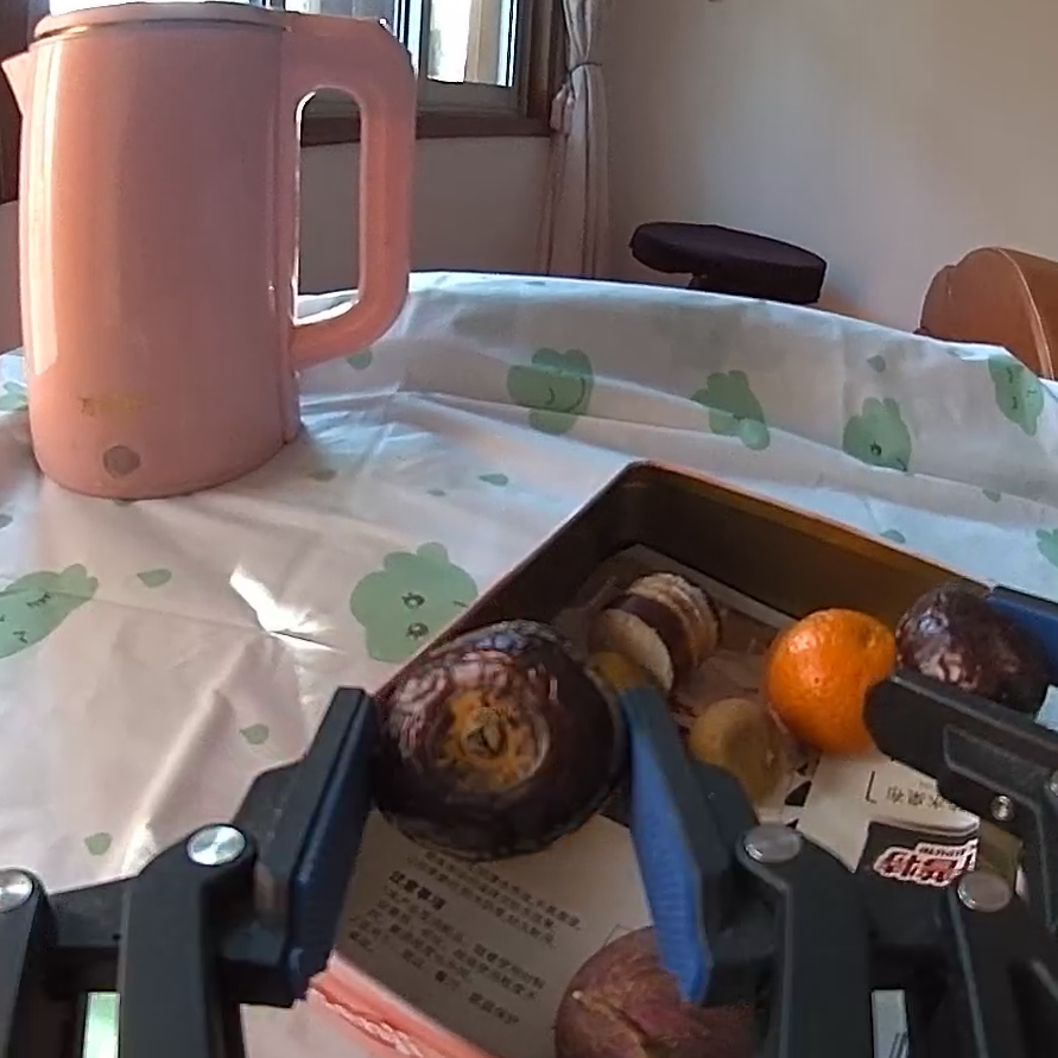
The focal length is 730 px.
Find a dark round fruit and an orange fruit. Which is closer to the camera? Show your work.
Dark round fruit: at (505, 742), depth: about 10.5 cm
Orange fruit: at (822, 667), depth: about 18.9 cm
Comparison: 10.5 < 18.9
Closer: dark round fruit
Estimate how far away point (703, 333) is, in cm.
39.2
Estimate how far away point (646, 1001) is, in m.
0.098
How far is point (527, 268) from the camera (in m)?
2.238
